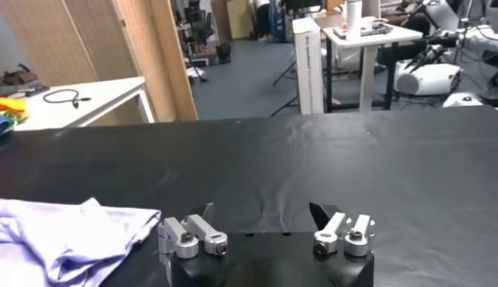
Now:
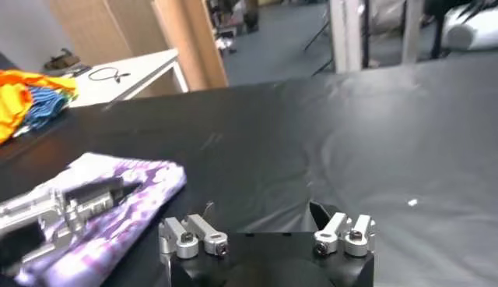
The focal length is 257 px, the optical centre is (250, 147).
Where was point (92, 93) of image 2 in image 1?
[43, 117]
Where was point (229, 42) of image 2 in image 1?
[201, 71]
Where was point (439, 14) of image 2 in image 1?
[389, 64]
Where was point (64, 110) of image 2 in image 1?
[6, 133]
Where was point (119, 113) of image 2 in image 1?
[71, 141]
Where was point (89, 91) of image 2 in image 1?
[41, 114]
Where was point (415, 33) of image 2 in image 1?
[370, 79]
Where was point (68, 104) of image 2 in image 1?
[12, 128]
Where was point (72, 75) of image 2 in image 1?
[25, 94]
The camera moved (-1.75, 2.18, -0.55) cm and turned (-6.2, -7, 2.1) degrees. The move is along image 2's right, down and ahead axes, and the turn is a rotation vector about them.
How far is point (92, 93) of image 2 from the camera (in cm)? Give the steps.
Same point in image 1: (43, 117)
Lens distortion: small
Corrected for the turn = (43, 117) rotated by (6.2, 7, -2.1) degrees = (86, 99)
Disparity in x = 86 - 92 = -6 px, too small to triangulate
Estimated depth ~ 101.7 cm
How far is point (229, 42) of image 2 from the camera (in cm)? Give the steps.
Same point in image 1: (201, 71)
Lens distortion: small
Corrected for the turn = (201, 71) rotated by (6.2, 7, -2.1) degrees = (228, 43)
Disparity in x = 228 - 229 = -1 px, too small to triangulate
Estimated depth ~ 442.6 cm
